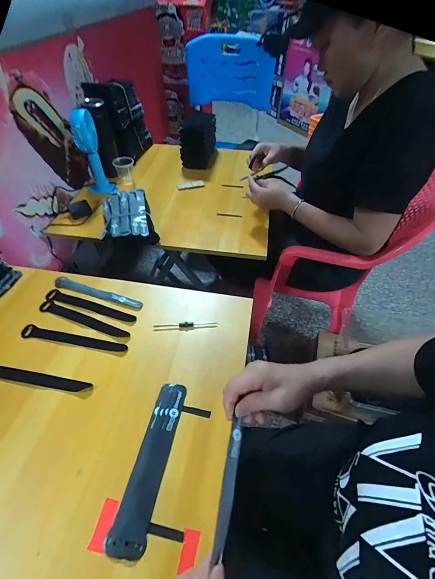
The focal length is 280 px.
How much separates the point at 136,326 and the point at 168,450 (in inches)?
8.55

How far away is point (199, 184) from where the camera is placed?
35.46 inches

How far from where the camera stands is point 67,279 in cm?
58.6

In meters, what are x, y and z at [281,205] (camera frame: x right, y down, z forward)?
(0.165, -0.217, 0.719)

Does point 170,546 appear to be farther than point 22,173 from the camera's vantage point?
No

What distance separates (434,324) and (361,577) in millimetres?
1301

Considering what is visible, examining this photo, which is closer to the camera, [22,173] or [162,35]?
[22,173]

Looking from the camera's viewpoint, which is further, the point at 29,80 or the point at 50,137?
the point at 50,137

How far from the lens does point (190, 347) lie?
50.8cm

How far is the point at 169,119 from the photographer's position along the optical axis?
1.57 metres

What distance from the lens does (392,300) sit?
134.5cm

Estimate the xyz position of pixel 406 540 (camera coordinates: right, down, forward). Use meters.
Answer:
(0.152, 0.203, 0.226)

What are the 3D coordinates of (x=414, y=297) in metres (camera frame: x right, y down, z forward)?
(0.953, 0.041, 1.351)

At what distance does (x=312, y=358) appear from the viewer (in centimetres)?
113.5

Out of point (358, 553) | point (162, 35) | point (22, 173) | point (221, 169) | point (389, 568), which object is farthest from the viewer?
point (162, 35)

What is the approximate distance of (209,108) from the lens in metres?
1.45

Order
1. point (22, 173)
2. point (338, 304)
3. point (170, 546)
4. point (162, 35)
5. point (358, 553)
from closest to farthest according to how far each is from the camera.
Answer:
point (358, 553) < point (170, 546) < point (22, 173) < point (338, 304) < point (162, 35)

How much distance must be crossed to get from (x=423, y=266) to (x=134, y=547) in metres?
1.76

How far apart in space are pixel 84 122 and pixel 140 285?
1.596ft

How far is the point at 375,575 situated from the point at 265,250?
0.58 meters

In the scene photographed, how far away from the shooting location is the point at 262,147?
73.3 centimetres

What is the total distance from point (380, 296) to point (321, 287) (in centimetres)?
68.6

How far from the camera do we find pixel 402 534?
0.23 metres
